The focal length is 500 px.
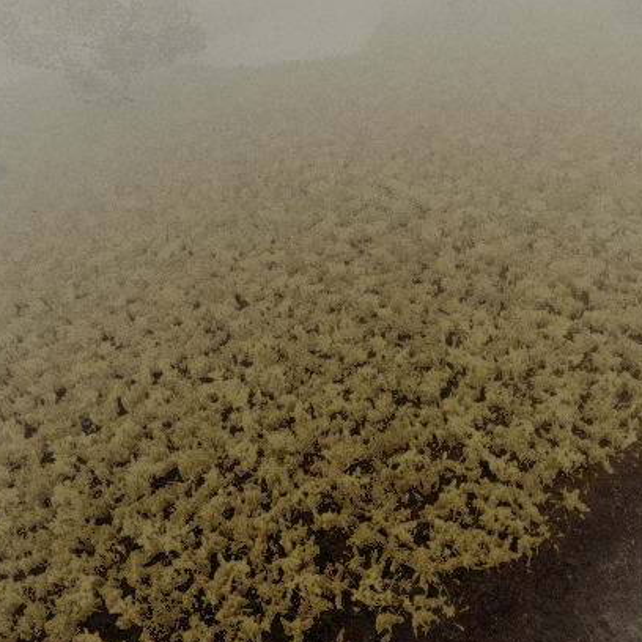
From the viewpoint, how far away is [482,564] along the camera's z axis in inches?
343

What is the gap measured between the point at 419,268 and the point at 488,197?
460cm

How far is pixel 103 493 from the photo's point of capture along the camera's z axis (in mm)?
10743

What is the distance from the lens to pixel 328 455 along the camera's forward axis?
1042 cm

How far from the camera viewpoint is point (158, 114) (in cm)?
3133

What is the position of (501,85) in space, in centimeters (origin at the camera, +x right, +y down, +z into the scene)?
(996, -1301, 2575)

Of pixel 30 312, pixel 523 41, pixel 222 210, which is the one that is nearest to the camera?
pixel 30 312

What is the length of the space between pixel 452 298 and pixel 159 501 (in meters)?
8.05

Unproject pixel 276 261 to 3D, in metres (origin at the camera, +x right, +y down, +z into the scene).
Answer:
(-1.38, -1.96, 16.07)

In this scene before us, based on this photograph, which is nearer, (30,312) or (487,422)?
(487,422)

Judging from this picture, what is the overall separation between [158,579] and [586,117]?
22150 mm

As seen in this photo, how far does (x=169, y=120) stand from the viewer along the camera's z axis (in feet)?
99.0

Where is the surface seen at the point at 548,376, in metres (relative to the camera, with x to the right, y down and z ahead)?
(5.13, 1.21, 11.18)

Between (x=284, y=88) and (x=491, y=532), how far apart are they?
2960 centimetres

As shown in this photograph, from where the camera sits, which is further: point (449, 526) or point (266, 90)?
point (266, 90)

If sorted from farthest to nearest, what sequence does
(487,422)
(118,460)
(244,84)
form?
1. (244,84)
2. (118,460)
3. (487,422)

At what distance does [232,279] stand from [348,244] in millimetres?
3762

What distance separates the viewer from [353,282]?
48.5 feet

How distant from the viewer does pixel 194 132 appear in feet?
92.0

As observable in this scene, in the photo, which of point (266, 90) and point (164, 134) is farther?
point (266, 90)

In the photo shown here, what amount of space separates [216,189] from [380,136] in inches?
322

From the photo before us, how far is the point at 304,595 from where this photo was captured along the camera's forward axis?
28.5 ft
